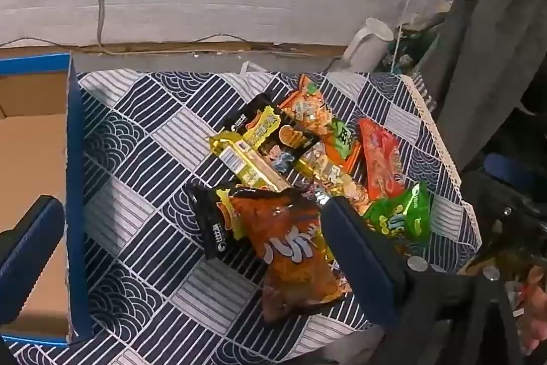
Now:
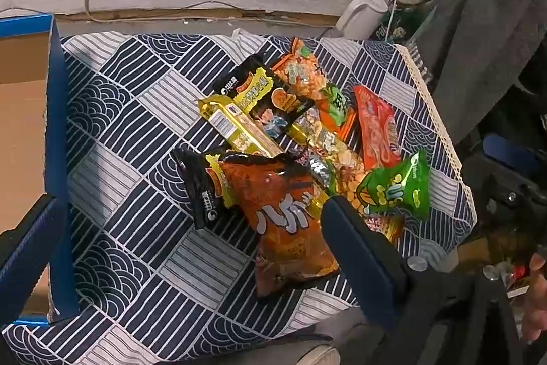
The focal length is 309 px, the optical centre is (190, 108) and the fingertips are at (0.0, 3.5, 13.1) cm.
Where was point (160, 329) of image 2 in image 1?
[170, 352]
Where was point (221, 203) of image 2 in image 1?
[230, 235]
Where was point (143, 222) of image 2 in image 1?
[156, 253]
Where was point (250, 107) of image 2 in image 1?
[259, 144]
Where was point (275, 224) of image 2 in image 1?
[281, 255]
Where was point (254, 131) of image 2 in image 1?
[262, 167]
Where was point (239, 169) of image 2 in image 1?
[248, 203]
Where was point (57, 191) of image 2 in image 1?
[73, 220]
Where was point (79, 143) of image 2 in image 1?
[95, 176]
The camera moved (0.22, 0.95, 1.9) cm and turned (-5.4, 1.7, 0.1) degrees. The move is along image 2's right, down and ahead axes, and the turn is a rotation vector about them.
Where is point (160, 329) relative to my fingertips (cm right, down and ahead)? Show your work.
Same point in image 1: (170, 352)
Lens distortion: too large to triangulate
Depth by eye ≈ 24.2 cm
Right of the camera ≈ -2.9 cm
Down from the camera ≈ 21.3 cm
Offset = (right, down, depth) - fingertips = (-2.9, 21.3, 24.2) - (0.0, 3.5, 13.1) = (-2.9, 17.8, 11.1) cm
Between the fingers? no
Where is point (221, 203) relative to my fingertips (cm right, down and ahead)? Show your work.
Same point in image 1: (230, 235)
Lens distortion: small
With the camera's turn undone = (230, 235) rotated by (5.4, -1.7, -0.1) degrees = (220, 202)
Shift in x = 220 - 221 = -1 px, too small to triangulate
Depth by eye ≈ 30.6 cm
Right of the camera ≈ 3.1 cm
Down from the camera ≈ 9.7 cm
Offset = (right, down, depth) - fingertips = (3.1, 9.7, 30.6) - (0.0, 3.5, 13.1) = (3.1, 6.2, 17.5) cm
Between the fingers? no
